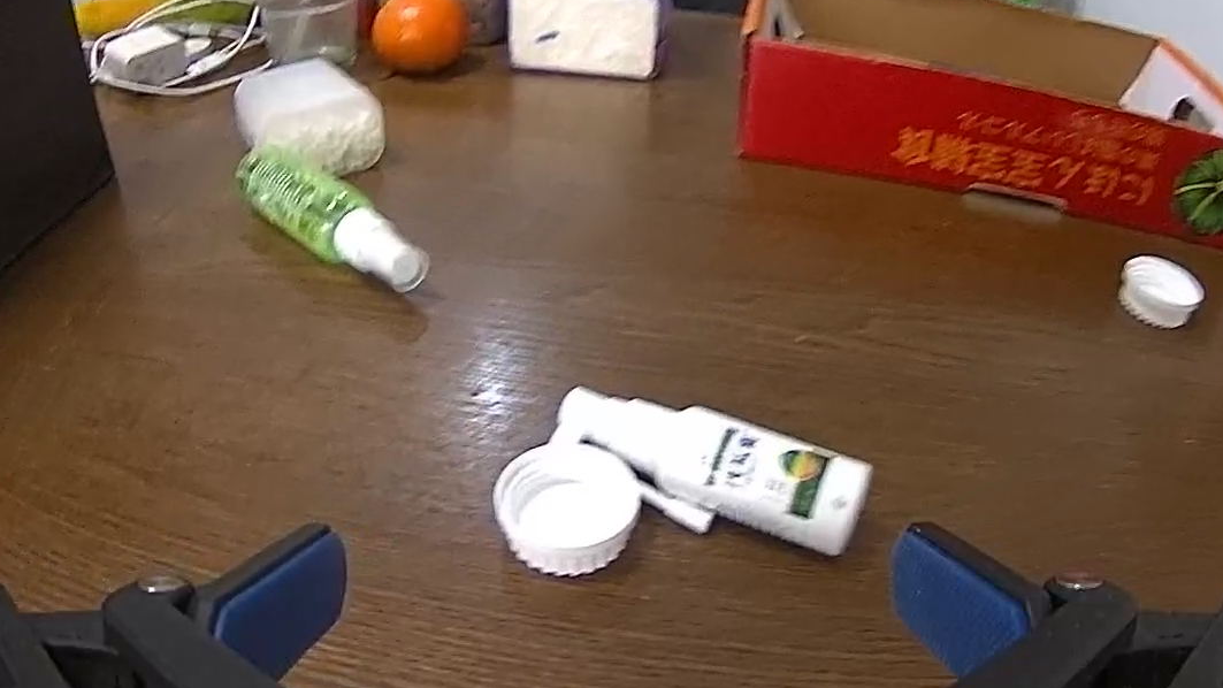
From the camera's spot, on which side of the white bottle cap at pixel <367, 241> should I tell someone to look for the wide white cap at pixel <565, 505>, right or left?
right
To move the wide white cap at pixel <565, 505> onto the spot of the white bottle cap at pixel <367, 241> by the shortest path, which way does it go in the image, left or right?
left
